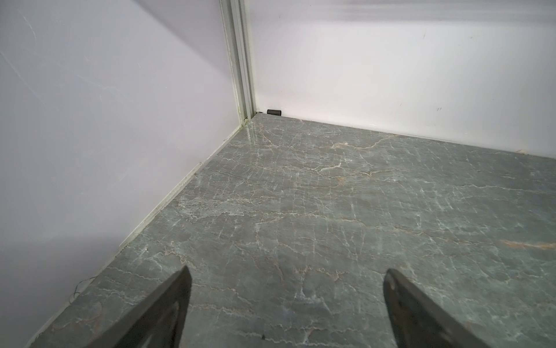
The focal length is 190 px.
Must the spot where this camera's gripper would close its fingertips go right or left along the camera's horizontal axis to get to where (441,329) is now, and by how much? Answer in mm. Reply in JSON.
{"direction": "right", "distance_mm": 50}

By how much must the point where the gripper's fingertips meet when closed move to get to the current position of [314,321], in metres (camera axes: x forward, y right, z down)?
(0.079, 0.030, 0.073)

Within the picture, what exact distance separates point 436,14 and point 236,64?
14.14 inches

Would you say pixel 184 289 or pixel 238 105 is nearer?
pixel 184 289

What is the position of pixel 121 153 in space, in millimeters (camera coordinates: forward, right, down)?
(253, -208, -21)

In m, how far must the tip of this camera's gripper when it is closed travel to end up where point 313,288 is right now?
0.117

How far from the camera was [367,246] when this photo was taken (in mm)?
220

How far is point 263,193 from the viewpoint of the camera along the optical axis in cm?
28.5

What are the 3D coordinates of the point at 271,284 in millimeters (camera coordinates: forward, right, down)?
(196, -10, 106)

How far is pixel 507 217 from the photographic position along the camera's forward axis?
0.240 m

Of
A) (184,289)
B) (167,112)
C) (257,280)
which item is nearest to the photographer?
(184,289)

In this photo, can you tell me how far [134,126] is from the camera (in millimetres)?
263

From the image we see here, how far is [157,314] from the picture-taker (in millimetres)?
72

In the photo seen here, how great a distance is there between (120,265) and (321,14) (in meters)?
0.455

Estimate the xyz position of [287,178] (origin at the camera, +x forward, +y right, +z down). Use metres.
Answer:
(0.304, 0.010, 0.011)

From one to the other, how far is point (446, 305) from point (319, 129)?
307mm

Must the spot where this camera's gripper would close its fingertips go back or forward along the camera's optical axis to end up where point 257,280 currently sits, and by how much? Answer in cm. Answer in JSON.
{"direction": "forward", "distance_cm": 10.5}

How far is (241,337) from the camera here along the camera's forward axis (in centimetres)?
16.7

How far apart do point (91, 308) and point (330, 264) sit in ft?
0.778

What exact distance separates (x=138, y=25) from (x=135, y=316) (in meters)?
0.313

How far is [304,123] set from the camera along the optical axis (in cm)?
42.5

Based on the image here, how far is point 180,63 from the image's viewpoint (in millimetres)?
309

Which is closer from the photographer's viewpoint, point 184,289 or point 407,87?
point 184,289

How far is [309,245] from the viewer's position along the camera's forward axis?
22.4cm

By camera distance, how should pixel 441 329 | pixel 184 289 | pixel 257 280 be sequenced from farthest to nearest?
pixel 257 280 > pixel 184 289 > pixel 441 329

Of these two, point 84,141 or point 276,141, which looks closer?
point 84,141

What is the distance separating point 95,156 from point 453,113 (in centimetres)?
55.6
